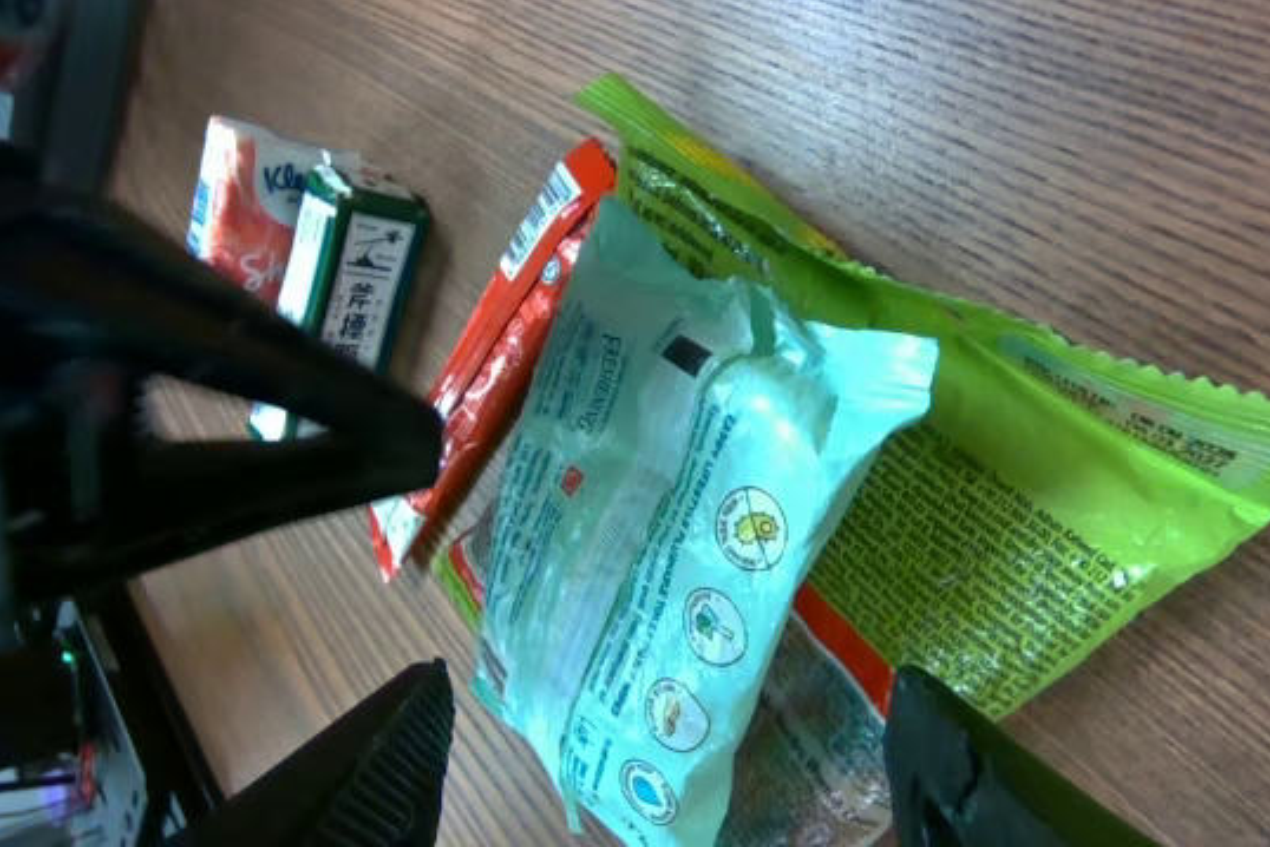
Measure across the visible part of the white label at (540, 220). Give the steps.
Real span ≈ 3.2 cm
Edge pixels: (506, 272), (570, 176)
Apparent span = sqrt((570 - 506)^2 + (272 - 176)^2) = 115 px
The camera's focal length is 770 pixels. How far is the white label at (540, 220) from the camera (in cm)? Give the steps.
Distance = focal length * real span / apparent span = 770 * 3.2 / 115 = 21.4 cm
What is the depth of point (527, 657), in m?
0.155
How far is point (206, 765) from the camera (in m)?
0.380
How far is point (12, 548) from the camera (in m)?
0.129
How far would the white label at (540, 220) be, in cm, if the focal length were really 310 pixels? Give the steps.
Distance = focal length * real span / apparent span = 310 * 3.2 / 115 = 8.6 cm
